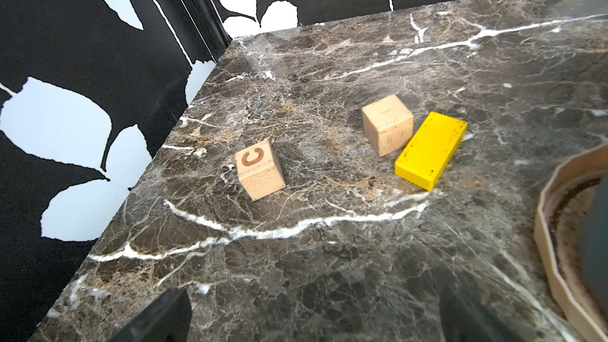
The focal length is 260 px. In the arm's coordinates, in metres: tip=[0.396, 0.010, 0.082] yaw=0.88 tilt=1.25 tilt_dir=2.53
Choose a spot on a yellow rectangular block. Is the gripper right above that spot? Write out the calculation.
Yellow rectangular block: at (421, 163)
Where the gripper would land: (341, 338)
Gap right in the image ≈ 0.067 m
Gap up in the image ≈ 0.092 m
Image right, in the arm's axes = (cos(yaw), sin(yaw)) = (cos(0.88), sin(0.88)) = (0.637, 0.771)
Image up, in the arm's axes = (-sin(yaw), cos(yaw)) = (-0.771, 0.637)
Move = gap right × image right + gap up × image up = 0.067 × (0.637, 0.771) + 0.092 × (-0.771, 0.637) = (-0.028, 0.110) m
Target = tip + move = (0.396, 0.010) + (-0.028, 0.110) = (0.368, 0.120) m
Length of the move = √((-0.028)² + 0.110²) = 0.114 m
Lined up (within 0.02 m)? 0.114 ≥ 0.02, so no
